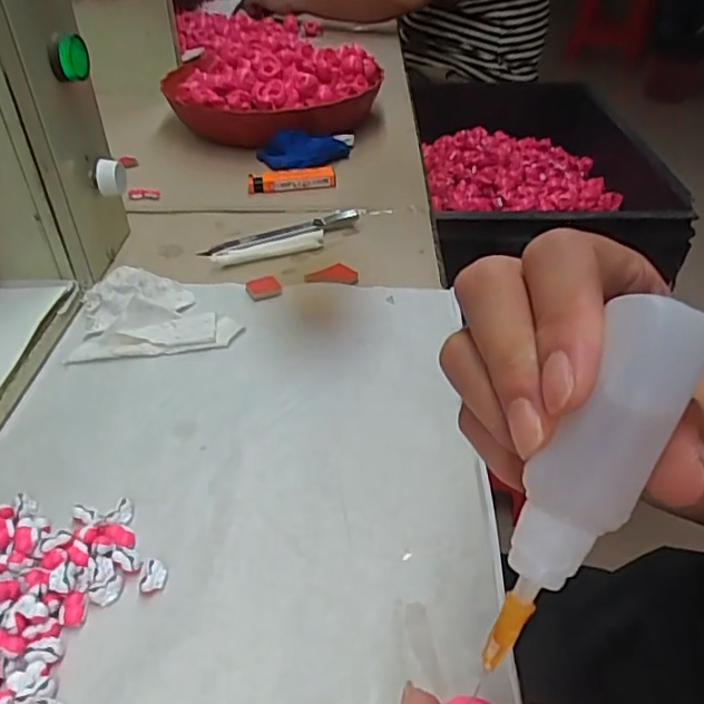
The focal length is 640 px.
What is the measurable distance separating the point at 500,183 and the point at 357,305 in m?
0.526

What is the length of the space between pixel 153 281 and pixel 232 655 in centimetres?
27.6

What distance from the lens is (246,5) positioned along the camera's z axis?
1144 millimetres

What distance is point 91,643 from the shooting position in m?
0.256

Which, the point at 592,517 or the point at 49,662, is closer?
the point at 592,517

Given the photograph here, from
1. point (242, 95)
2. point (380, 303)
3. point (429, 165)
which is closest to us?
point (380, 303)

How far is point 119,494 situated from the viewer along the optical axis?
31.7 cm

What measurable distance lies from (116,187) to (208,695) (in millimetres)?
348

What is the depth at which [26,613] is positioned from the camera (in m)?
0.254

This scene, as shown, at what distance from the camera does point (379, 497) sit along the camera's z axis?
0.306m

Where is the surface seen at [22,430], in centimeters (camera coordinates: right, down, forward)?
(-18.1, 4.3, 35.0)

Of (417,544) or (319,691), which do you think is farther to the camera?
(417,544)

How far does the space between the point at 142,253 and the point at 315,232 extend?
0.137 meters

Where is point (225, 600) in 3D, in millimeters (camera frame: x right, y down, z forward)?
(-53, 105, 269)

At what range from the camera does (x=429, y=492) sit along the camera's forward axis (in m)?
0.305

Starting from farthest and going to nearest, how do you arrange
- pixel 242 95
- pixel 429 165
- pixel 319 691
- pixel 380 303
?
pixel 429 165 → pixel 242 95 → pixel 380 303 → pixel 319 691

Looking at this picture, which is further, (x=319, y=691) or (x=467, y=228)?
(x=467, y=228)

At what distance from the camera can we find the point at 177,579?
276mm

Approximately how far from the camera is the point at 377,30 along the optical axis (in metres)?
1.055

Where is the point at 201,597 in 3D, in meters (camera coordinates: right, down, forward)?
(-0.064, 0.104, 0.270)

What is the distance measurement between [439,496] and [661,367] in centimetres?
18.8

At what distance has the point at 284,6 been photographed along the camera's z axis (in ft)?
3.621

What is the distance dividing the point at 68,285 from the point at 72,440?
12.8 cm
